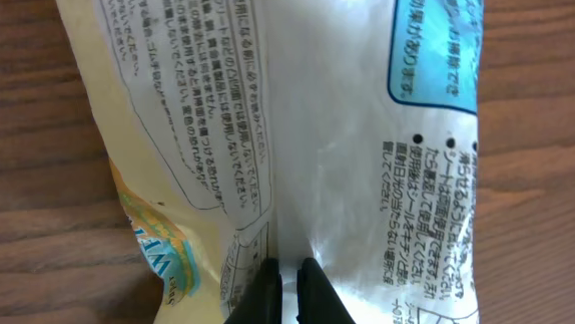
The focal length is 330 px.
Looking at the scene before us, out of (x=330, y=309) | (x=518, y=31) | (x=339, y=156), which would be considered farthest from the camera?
(x=518, y=31)

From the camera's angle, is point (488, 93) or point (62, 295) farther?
point (488, 93)

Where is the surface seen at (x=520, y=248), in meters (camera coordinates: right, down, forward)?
(0.117, 0.043, 0.163)

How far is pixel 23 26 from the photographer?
101 mm

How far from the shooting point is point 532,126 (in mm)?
155

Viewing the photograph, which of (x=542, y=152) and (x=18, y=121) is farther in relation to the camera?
(x=542, y=152)

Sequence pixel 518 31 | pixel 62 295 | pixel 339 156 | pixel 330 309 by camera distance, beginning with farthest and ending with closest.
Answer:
1. pixel 518 31
2. pixel 62 295
3. pixel 339 156
4. pixel 330 309

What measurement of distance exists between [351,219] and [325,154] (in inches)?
0.81

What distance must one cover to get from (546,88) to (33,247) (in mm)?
224

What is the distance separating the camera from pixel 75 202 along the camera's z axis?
0.363ft

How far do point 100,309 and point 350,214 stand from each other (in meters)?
0.097

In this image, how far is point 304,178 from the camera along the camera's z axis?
0.303ft

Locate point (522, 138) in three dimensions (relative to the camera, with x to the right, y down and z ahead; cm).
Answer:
(11.2, -1.1, 15.4)

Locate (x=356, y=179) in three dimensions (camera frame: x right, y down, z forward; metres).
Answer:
(0.020, 0.005, 0.094)

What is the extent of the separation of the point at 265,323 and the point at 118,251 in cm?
7.4

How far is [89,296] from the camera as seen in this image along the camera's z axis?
0.380 ft

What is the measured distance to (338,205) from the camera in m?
0.095

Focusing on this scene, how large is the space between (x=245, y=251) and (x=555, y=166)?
163 mm

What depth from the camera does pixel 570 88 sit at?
0.516 feet

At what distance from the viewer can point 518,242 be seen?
162 millimetres

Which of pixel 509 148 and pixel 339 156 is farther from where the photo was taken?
pixel 509 148

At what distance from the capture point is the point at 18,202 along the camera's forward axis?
0.106 metres
